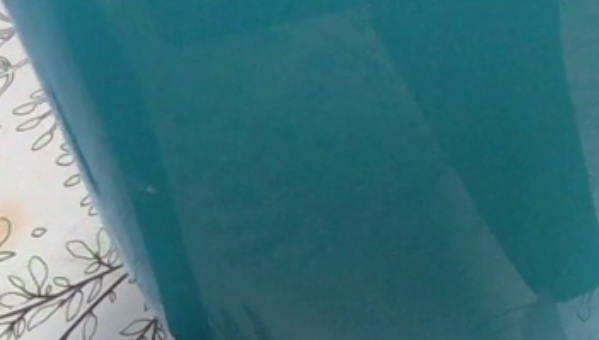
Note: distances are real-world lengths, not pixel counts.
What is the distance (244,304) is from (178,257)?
11 mm

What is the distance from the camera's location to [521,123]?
67 mm

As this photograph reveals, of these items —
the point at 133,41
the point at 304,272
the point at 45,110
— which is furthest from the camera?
the point at 45,110

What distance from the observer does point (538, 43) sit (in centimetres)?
6.0

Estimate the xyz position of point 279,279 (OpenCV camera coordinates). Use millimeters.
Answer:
(-2, 11, 80)

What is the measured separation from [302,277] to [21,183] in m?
0.114

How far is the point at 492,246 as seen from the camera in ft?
0.263

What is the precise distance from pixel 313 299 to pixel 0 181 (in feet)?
0.384

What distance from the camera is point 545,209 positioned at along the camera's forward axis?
0.077 m

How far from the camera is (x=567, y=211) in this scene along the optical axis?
0.078 meters

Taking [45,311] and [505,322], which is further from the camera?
[45,311]

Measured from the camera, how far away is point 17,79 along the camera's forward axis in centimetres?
19.3

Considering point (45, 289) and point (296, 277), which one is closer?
point (296, 277)

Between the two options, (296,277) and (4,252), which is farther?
(4,252)

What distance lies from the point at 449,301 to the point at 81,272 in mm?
94

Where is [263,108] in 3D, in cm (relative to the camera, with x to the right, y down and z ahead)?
(-0.3, -0.5, 6.2)

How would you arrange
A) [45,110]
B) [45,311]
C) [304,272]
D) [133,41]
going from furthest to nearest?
[45,110], [45,311], [304,272], [133,41]

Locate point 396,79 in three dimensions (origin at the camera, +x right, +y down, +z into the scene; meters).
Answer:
(0.008, -0.008, 0.061)

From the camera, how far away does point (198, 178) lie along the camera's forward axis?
0.067 metres

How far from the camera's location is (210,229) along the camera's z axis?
73 millimetres

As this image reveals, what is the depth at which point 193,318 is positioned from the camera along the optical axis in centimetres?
8.6

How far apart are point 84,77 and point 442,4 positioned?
28mm
